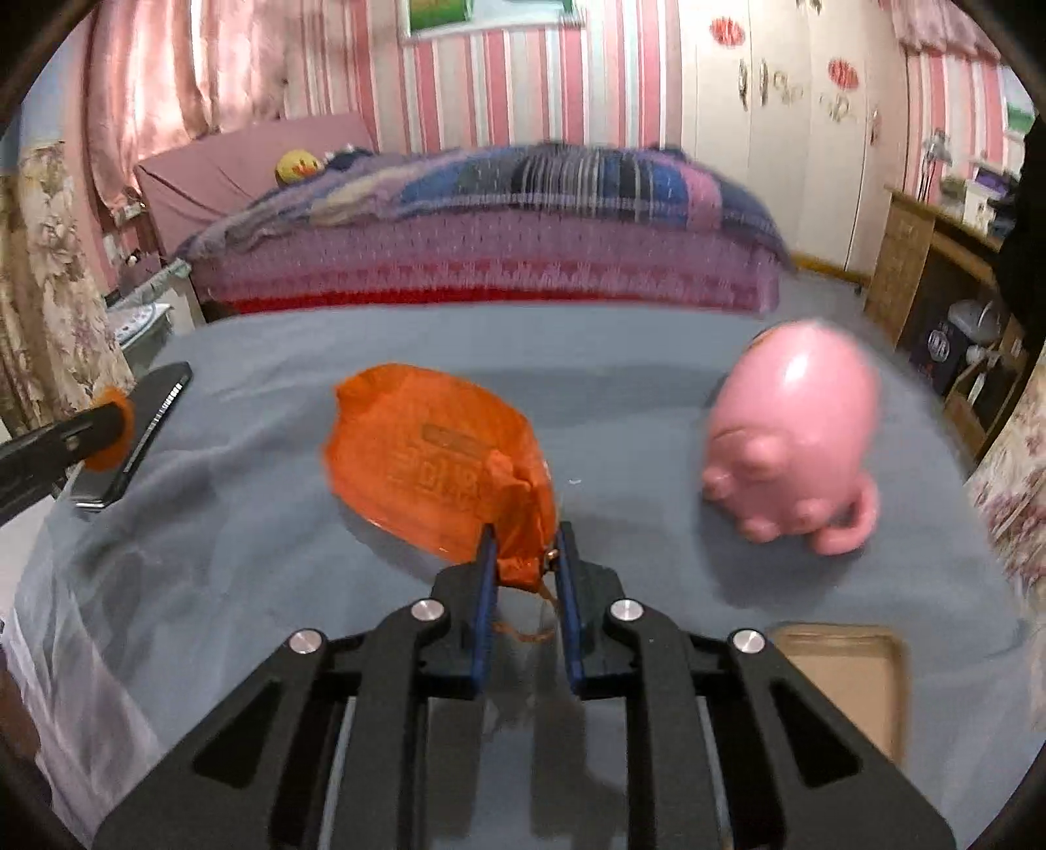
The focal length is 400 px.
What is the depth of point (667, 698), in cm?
5.1
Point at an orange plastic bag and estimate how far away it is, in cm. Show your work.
Location: (430, 456)
Edges: (413, 544), (483, 389)
Span in the image = sqrt((483 - 413)^2 + (544 - 389)^2) = 170 px
Actual span: about 6.3 cm
Depth = focal length * actual span / span in the image = 400 * 6.3 / 170 = 14.8 cm
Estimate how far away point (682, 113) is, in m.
1.539
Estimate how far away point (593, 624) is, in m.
0.076
